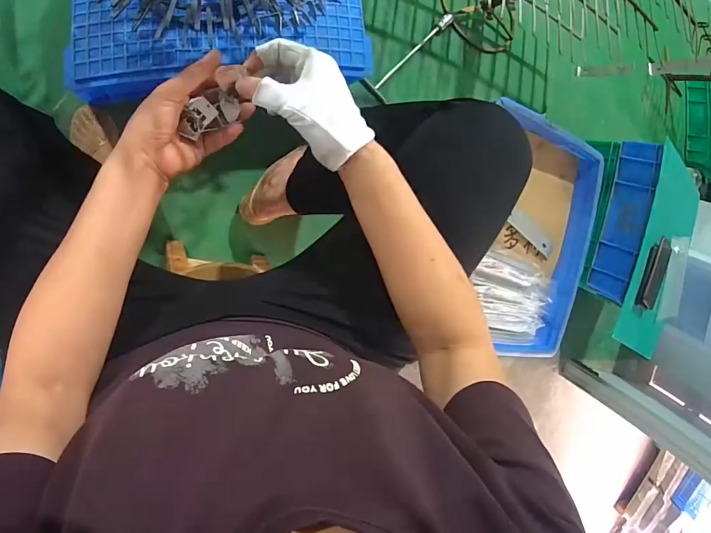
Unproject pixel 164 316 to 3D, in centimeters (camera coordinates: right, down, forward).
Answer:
(-18.1, 4.7, 37.6)

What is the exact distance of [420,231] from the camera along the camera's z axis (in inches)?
14.81

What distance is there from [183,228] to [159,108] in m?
0.455

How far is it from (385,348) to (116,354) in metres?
0.279

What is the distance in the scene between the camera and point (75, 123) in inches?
22.99

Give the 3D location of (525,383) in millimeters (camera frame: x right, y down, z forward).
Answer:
(579, 361, 1299)

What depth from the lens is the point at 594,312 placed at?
127.2cm

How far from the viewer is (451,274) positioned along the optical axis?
38.1 cm

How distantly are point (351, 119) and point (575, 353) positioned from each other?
135.0 centimetres

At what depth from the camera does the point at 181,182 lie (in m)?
0.735

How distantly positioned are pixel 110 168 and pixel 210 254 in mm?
461

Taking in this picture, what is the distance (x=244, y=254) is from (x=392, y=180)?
49.1cm

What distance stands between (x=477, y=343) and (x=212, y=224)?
1.801 feet

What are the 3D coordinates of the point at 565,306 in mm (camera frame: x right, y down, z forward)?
(425, 66, 777)

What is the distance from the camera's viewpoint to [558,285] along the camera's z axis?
2.562 feet

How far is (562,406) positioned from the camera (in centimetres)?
140.0

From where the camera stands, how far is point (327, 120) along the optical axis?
0.334 meters

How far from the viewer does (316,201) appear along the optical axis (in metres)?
0.670
